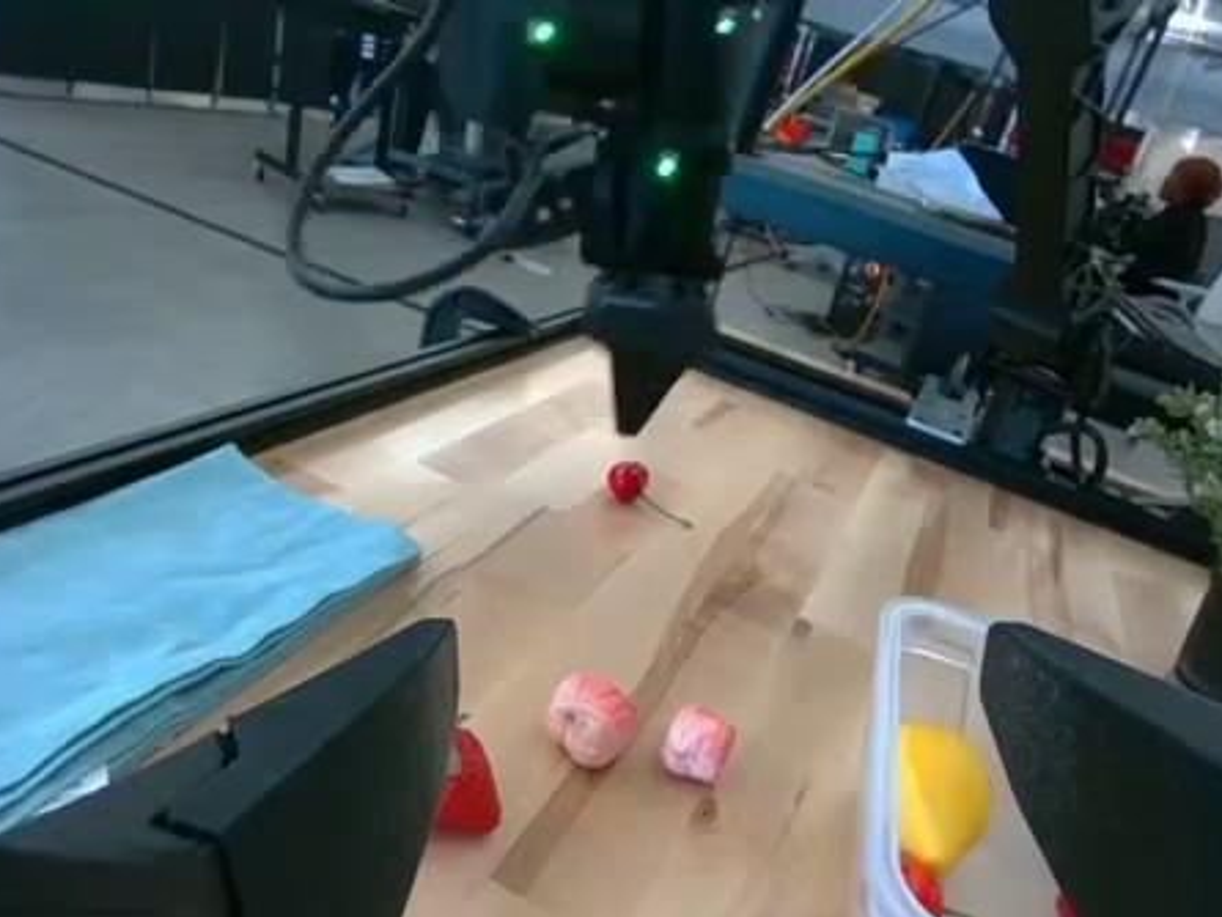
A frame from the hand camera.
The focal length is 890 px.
What's the camera's distance to the strawberry located at column 468, row 814?
A) 0.28 metres
B) 0.17 metres
Answer:
A
How wide is the pink fruit located at column 591, row 715, so I know how far to open the claw?
A) 0.03 metres
B) 0.06 metres
C) 0.02 metres
Answer:
A
How far is the pink fruit located at column 591, row 715 away from the strawberry located at column 468, row 814?
A) 0.22 metres
B) 0.06 metres
C) 0.11 metres
Answer:
B
